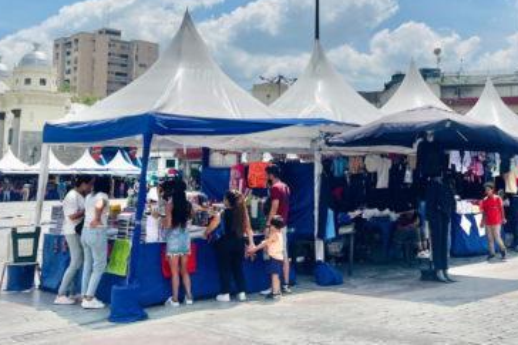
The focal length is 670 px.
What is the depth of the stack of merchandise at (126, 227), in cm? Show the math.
Edges: (124, 212), (125, 239)
Real size ≈ 36.7 cm
Size in pixels = √((125 − 124)² + (239 − 212)²) = 27 px
Distance = focal length × real size ÷ size in pixels = 670 × 36.7 ÷ 27 = 910.7 cm
